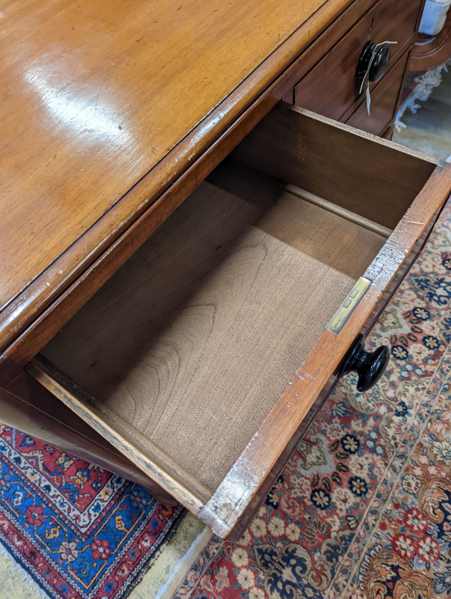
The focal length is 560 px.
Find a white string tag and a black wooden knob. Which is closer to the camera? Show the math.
White string tag: at (368, 71), depth ≈ 68.0 cm
Black wooden knob: at (365, 363), depth ≈ 51.5 cm
Comparison: 51.5 < 68.0
Closer: black wooden knob
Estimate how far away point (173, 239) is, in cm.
67.9
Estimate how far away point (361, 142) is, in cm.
56.7
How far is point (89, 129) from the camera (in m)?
0.47
